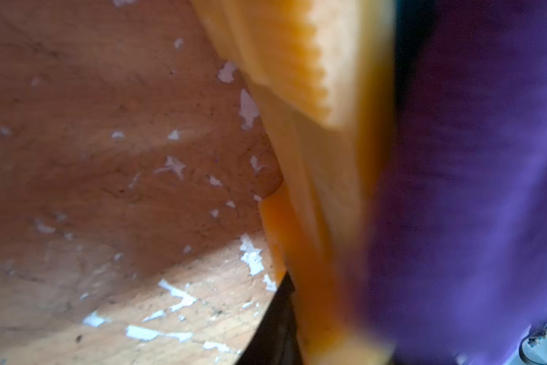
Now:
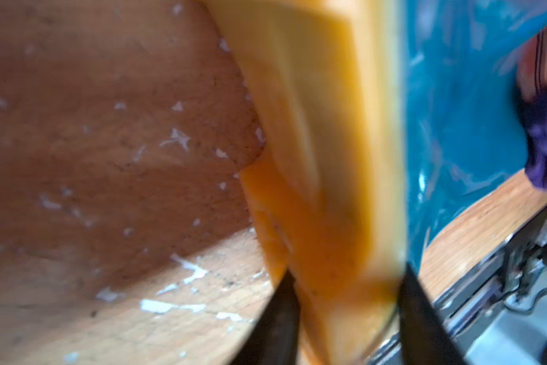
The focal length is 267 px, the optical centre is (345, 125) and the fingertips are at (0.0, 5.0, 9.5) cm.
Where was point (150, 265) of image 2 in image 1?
[138, 291]
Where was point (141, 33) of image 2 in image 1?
[141, 65]
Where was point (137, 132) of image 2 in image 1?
[133, 160]
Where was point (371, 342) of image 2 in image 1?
out of view
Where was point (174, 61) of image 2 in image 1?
[173, 91]
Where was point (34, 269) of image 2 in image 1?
[25, 291]
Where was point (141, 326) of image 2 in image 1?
[125, 353]
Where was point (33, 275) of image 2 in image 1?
[23, 298]
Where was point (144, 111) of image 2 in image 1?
[141, 140]
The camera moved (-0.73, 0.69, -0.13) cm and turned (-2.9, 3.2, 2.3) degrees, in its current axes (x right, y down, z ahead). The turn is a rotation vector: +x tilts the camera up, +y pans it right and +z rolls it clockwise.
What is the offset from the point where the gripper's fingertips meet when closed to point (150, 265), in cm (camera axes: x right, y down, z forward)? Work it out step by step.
In image 1: (138, 291)
Lens distortion: small
With the camera's turn undone = (138, 291) rotated by (2.9, -3.2, -2.3) degrees = (127, 288)
Parallax in x = 127 - 150 = -23 px
Pixels from centre = 127 - 345 = -218 px
Depth = (focal length * move right - pixels from centre * move ahead) / parallax = (267 * (-0.73) - (-218) * (-0.13)) / (-23) = (-194.91 - 28.34) / (-23) = -223.25 / (-23) = 9.7 cm
Right of the camera: about -7.1 cm
Down from the camera: about 4.8 cm
Offset = (right, down, depth) - fingertips = (-7.1, 4.8, 9.7) - (0.0, 5.0, 9.5) = (-7.1, -0.2, 0.2) cm
Would the fingertips close on that exact spot? no
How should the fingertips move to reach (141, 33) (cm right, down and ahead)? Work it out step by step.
In image 1: (141, 65)
Lens distortion: small
With the camera's turn undone = (141, 65) rotated by (2.9, -3.2, -2.3) degrees = (111, 57)
Parallax in x = 111 - 141 = -30 px
Pixels from centre = 111 - 345 = -234 px
Depth = (focal length * move right - pixels from centre * move ahead) / parallax = (267 * (-0.73) - (-234) * (-0.13)) / (-30) = (-194.91 - 30.42) / (-30) = -225.33 / (-30) = 7.5 cm
Right of the camera: about -5.8 cm
Down from the camera: about -2.4 cm
Offset = (right, down, depth) - fingertips = (-5.8, -2.4, 7.5) - (0.0, 5.0, 9.5) = (-5.8, -7.4, -2.0) cm
Would the fingertips close on that exact spot? no
